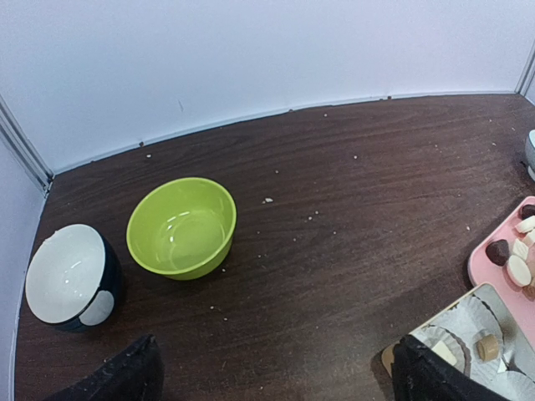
The black-and-white bowl at column 73, row 277 appears at a camera distance of 255 millimetres.
The fingertips lie closer to one of the pink tray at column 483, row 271 and the green bowl at column 182, row 225: the green bowl.
Aligning the TCP with the black-and-white bowl at column 73, row 277 requires a shift to the left.
